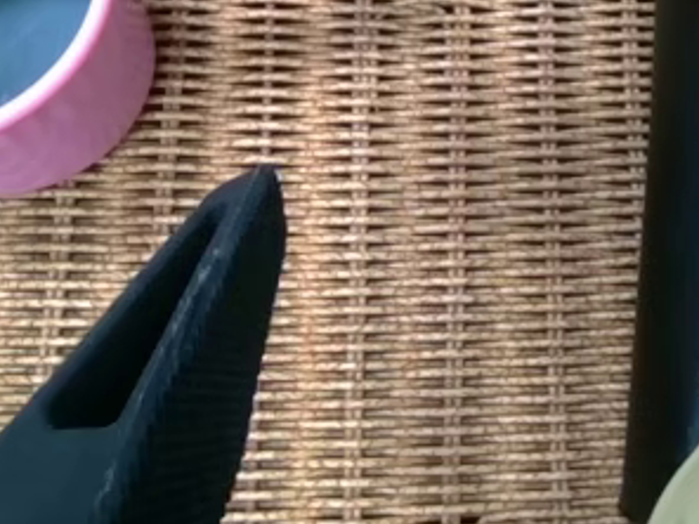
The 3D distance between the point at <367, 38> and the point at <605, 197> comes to 0.09 m.
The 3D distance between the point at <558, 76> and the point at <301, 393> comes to 0.12 m.
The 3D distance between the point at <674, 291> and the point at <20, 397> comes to 0.18 m.
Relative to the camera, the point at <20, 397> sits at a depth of 0.23 m.
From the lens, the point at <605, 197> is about 0.23 m away.
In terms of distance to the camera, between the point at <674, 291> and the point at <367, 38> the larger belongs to the point at <367, 38>.
